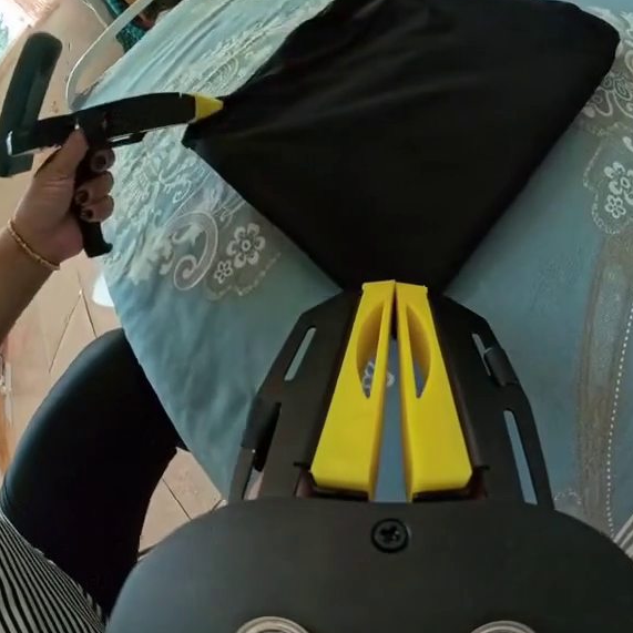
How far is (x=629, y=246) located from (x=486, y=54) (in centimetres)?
16.7

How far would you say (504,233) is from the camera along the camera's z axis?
0.140 m

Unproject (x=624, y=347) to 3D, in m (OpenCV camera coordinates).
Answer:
(0.151, 0.019, 0.103)

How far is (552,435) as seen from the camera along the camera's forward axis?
115mm

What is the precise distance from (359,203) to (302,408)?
132 millimetres

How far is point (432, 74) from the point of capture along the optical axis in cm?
16.2

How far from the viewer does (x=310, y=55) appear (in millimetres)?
205

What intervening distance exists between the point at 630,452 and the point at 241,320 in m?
0.236

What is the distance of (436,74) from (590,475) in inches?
10.37

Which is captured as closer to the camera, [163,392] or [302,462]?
[302,462]

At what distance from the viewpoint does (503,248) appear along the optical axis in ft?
0.455

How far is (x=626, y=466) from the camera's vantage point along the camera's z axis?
0.093 m

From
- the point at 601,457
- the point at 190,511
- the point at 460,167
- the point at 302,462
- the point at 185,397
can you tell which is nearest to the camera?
the point at 302,462

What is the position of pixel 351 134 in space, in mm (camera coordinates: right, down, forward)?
(18, -116, 177)

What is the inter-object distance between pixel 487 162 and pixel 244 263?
16.4 cm

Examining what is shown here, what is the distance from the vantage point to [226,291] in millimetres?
207

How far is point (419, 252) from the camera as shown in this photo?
0.508 ft

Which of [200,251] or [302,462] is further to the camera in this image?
[200,251]

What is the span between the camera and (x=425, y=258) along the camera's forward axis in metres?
0.153

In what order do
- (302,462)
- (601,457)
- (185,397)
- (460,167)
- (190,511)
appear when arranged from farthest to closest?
(190,511)
(185,397)
(460,167)
(601,457)
(302,462)

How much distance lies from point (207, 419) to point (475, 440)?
0.172 metres

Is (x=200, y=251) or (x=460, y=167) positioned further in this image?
(x=200, y=251)

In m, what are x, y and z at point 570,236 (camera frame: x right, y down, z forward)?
(0.132, -0.042, 0.123)
